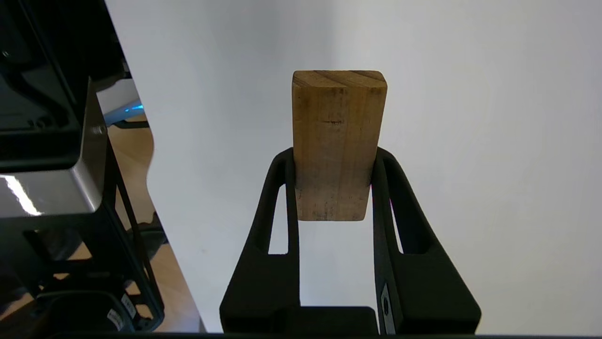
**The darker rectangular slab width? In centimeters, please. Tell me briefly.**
Probably around 2.8 centimetres.

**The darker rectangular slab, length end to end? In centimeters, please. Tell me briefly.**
Looks like 5.7 centimetres.

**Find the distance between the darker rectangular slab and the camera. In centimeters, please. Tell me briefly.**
10.2 centimetres, roughly.

